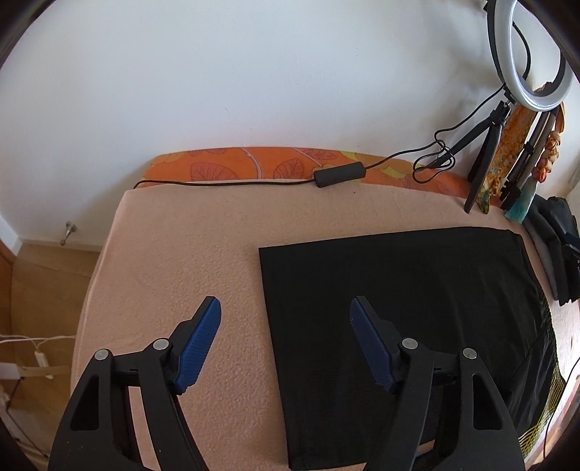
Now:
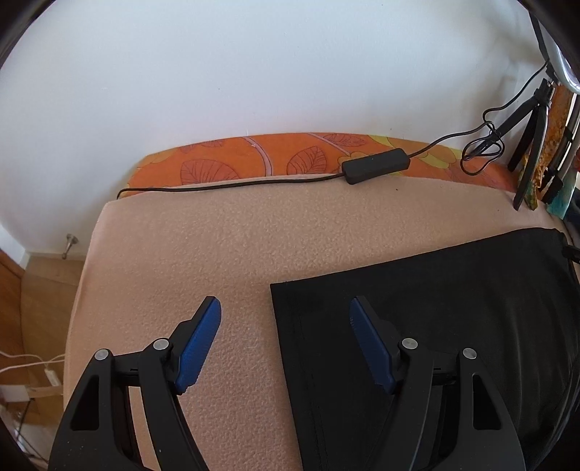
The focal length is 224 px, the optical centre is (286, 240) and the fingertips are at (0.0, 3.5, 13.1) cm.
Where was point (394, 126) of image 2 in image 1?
[362, 144]
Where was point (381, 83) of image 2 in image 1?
[352, 110]
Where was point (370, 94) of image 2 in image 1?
[342, 119]
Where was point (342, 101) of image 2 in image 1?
[319, 124]
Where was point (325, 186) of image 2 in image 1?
[300, 188]
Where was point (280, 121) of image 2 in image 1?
[271, 136]
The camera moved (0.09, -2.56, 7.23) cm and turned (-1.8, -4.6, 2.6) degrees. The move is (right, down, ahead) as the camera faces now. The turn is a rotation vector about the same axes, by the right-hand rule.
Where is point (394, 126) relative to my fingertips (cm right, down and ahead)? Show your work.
Match in image 1: (362, 144)
Lens distortion: too large to triangulate
Estimated depth ≈ 23.3 cm
Right of the camera ≈ 13.8 cm
Down from the camera ≈ -14.5 cm
From the fingertips = (right, down, depth) - fingertips = (13.8, -14.5, 23.3) - (0.0, 3.5, 13.1) = (13.8, -18.0, 10.2) cm
Between the fingers? no
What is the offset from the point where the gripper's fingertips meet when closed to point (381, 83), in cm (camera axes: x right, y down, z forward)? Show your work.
Match in image 1: (352, 110)
Lens distortion: too large to triangulate
Estimated depth ≈ 18.6 cm
Right of the camera ≈ 10.7 cm
Down from the camera ≈ -17.5 cm
From the fingertips = (right, down, depth) - fingertips = (10.7, -17.5, 18.6) - (0.0, 3.5, 13.1) = (10.7, -21.0, 5.5) cm
Between the fingers? no
